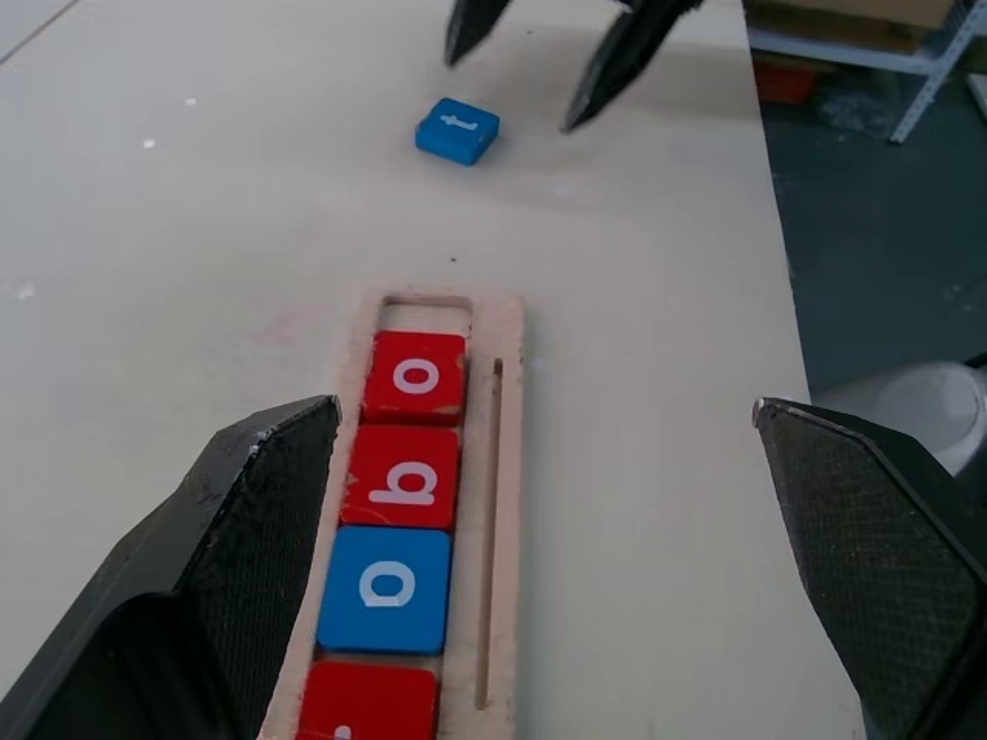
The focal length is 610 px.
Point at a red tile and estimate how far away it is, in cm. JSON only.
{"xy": [417, 381], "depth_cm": 19.2}
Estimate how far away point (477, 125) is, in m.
0.27
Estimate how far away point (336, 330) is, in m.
0.21
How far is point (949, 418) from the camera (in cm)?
33.4
